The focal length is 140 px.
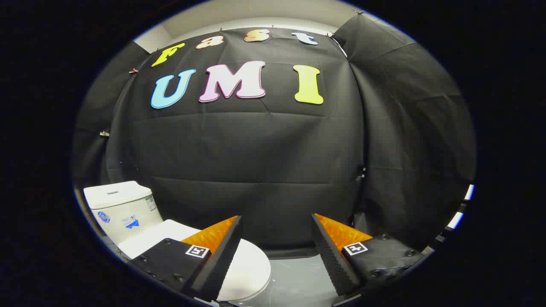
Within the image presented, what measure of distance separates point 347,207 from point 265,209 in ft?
1.602

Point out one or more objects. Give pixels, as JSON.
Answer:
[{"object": "white ceramic cistern", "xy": [121, 209]}, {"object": "glossy white oval toilet lid", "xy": [247, 268]}]

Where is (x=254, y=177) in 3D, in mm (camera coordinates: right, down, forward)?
(-105, 99, 654)

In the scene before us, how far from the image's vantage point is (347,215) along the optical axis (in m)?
0.729

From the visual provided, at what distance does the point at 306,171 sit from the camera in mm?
681

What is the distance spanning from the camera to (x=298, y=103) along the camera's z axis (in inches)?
26.54

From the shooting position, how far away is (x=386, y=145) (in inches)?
21.51

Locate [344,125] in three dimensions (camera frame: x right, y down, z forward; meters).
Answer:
(0.376, -0.217, 0.697)

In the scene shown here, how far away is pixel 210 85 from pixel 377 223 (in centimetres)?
126.4

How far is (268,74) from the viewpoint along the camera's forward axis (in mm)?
645

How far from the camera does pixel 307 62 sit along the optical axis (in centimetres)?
66.4

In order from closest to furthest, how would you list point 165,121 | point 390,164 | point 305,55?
point 390,164
point 165,121
point 305,55

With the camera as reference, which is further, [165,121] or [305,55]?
[305,55]

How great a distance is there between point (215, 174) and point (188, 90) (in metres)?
0.589

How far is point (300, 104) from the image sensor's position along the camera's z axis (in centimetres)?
67.6

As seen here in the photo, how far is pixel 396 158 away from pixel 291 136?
0.545 meters

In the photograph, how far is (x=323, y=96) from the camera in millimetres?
686

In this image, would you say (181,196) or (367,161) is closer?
(181,196)
